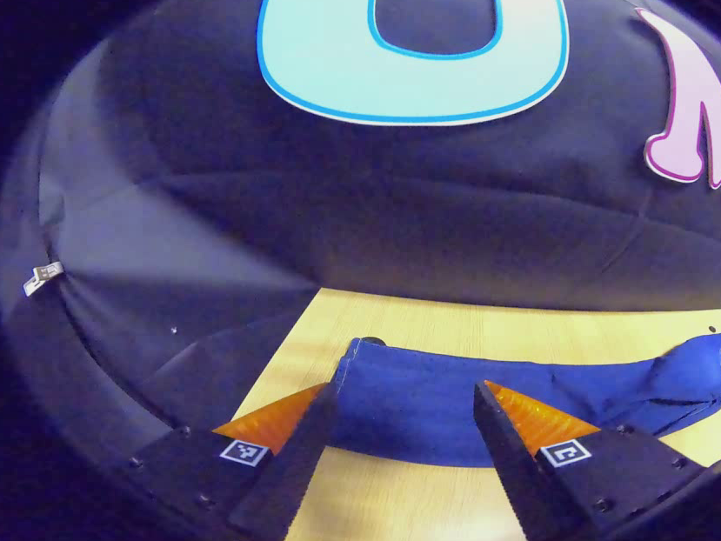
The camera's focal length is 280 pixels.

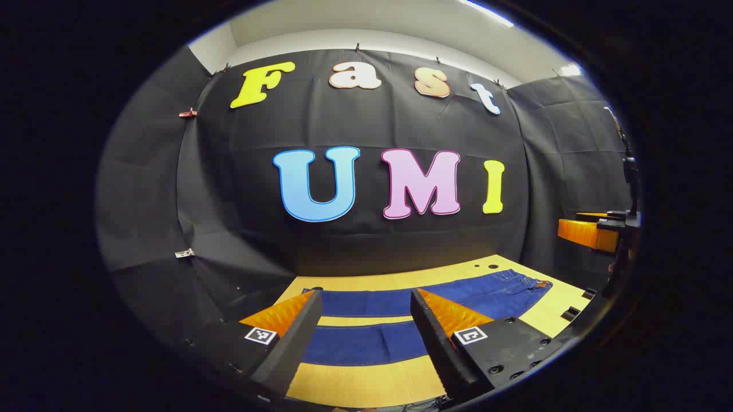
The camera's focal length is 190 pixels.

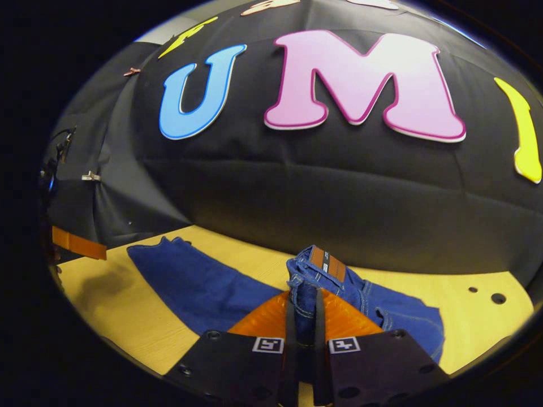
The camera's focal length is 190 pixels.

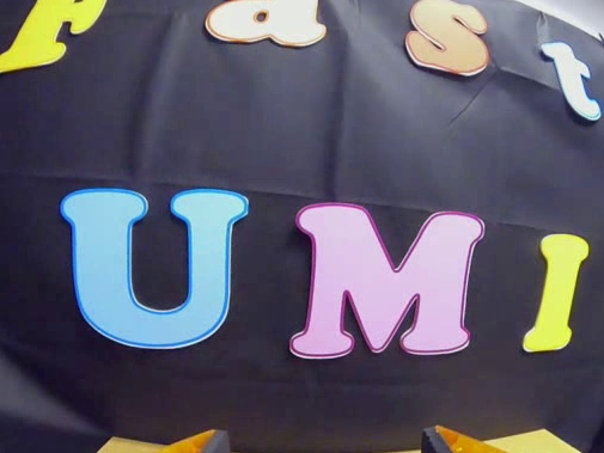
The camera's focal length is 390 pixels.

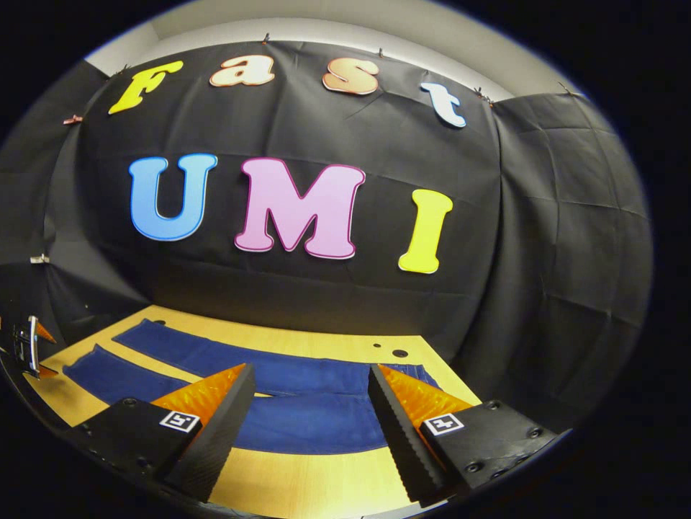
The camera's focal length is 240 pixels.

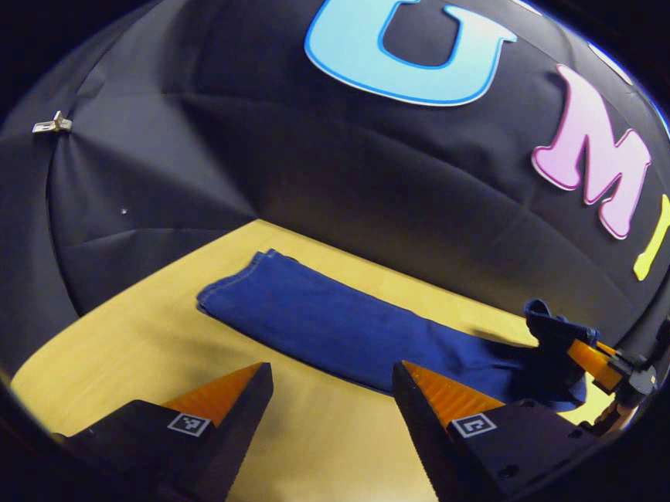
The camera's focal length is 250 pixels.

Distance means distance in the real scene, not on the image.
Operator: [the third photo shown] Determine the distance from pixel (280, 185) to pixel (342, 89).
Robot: Somewhere around 9.3 inches.
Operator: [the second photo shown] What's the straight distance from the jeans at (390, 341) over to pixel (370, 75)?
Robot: Somewhere around 49.2 inches.
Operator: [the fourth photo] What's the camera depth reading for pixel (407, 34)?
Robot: Close to 29.5 inches.
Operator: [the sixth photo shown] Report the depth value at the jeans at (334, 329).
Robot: That's 12.5 inches.
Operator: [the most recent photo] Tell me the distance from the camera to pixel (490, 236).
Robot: It's roughly 15.2 inches from the lens.
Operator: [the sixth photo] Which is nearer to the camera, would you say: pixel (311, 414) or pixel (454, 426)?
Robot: Pixel (454, 426) is in front.
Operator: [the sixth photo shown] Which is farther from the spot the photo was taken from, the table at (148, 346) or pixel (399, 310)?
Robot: The more distant is pixel (399, 310).
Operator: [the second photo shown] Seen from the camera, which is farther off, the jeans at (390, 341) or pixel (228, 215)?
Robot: Farther: pixel (228, 215)
